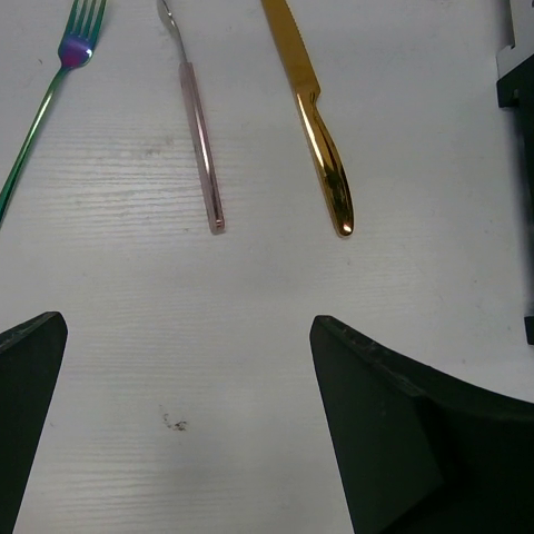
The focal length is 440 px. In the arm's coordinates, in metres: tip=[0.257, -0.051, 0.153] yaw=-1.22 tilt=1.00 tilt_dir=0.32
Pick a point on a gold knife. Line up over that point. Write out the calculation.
Gold knife: at (314, 122)
Spot straight below the gripper: (186, 324)
Offset right in the image ≈ 0.087 m
Offset up in the image ≈ 0.138 m
Image right, in the arm's axes = (cos(yaw), sin(yaw)) = (cos(-1.22), sin(-1.22)) = (0.344, -0.939)
Image up, in the arm's axes = (-sin(yaw), cos(yaw)) = (0.939, 0.344)
Move = offset right × image right + offset up × image up = 0.087 × (0.344, -0.939) + 0.138 × (0.939, 0.344) = (0.160, -0.034) m
Target = tip + move = (0.257, -0.051) + (0.160, -0.034) = (0.417, -0.085) m
Distance to move = √(0.160² + (-0.034)²) = 0.164 m
Lined up to begin with (within 0.02 m)? 0.164 ≥ 0.02, so no
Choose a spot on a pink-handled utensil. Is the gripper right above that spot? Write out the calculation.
Pink-handled utensil: at (200, 134)
Spot straight below the gripper: (186, 324)
Offset right in the image ≈ 0.009 m
Offset up in the image ≈ 0.129 m
Image right, in the arm's axes = (cos(yaw), sin(yaw)) = (cos(-1.22), sin(-1.22)) = (0.344, -0.939)
Image up, in the arm's axes = (-sin(yaw), cos(yaw)) = (0.939, 0.344)
Move = offset right × image right + offset up × image up = 0.009 × (0.344, -0.939) + 0.129 × (0.939, 0.344) = (0.124, 0.036) m
Target = tip + move = (0.257, -0.051) + (0.124, 0.036) = (0.381, -0.015) m
Distance to move = √(0.124² + 0.036²) = 0.129 m
Lined up (within 0.02 m)? 0.129 ≥ 0.02, so no
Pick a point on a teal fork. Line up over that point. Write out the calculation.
Teal fork: at (30, 145)
Spot straight below the gripper: (186, 324)
Offset right in the image ≈ -0.107 m
Offset up in the image ≈ 0.122 m
Image right, in the arm's axes = (cos(yaw), sin(yaw)) = (cos(-1.22), sin(-1.22)) = (0.344, -0.939)
Image up, in the arm's axes = (-sin(yaw), cos(yaw)) = (0.939, 0.344)
Move = offset right × image right + offset up × image up = -0.107 × (0.344, -0.939) + 0.122 × (0.939, 0.344) = (0.078, 0.142) m
Target = tip + move = (0.257, -0.051) + (0.078, 0.142) = (0.335, 0.091) m
Distance to move = √(0.078² + 0.142²) = 0.162 m
Lined up to begin with (within 0.02 m)? 0.162 ≥ 0.02, so no
